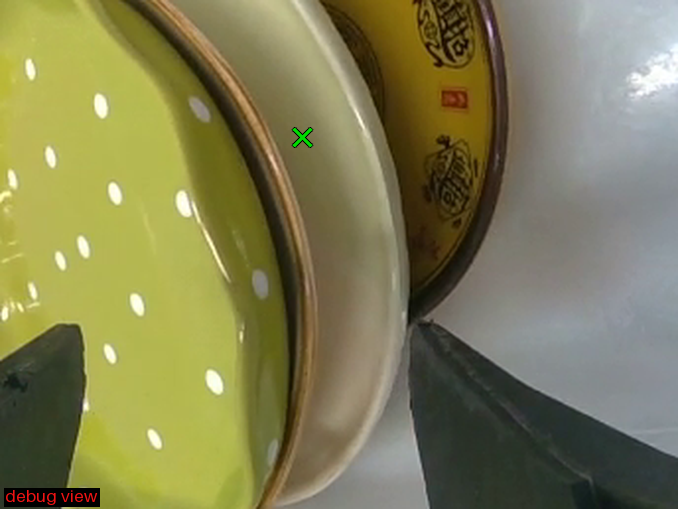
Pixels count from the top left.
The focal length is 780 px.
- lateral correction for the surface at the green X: right
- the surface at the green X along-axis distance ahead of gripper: 62mm
